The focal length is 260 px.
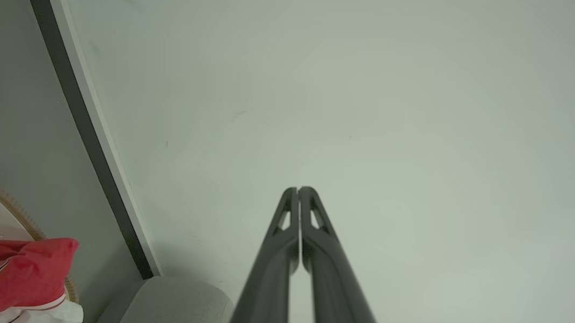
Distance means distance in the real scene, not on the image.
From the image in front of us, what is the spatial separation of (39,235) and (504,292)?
1177mm

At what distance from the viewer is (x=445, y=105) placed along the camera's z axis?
0.538m

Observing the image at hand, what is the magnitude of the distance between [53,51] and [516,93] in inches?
36.90

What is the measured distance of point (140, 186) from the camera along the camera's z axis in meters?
0.671

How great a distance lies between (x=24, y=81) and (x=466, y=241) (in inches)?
42.40

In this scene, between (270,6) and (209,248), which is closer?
(270,6)

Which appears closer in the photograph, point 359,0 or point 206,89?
point 359,0

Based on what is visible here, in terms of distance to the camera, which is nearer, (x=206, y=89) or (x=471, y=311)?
(x=206, y=89)

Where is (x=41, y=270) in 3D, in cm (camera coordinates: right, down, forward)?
(-30.8, 13.6, 31.2)

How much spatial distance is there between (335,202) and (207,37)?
46.5 cm

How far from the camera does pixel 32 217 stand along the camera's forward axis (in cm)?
48.3

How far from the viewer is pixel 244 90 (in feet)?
1.789

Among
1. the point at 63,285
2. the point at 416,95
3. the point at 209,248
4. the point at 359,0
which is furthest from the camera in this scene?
the point at 209,248

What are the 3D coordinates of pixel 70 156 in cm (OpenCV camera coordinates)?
(-48.1, -1.0, 57.7)

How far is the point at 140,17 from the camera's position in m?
0.492

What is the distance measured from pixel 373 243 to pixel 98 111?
755mm

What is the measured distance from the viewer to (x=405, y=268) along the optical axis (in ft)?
2.498

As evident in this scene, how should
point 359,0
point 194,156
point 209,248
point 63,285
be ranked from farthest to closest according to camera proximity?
point 209,248 → point 194,156 → point 359,0 → point 63,285

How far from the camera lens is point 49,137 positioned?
0.526 metres

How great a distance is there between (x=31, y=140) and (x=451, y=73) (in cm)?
81.9

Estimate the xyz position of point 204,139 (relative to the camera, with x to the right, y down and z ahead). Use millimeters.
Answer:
(-186, -49, 600)

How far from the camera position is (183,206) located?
2.280 ft

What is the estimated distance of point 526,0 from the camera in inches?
17.43
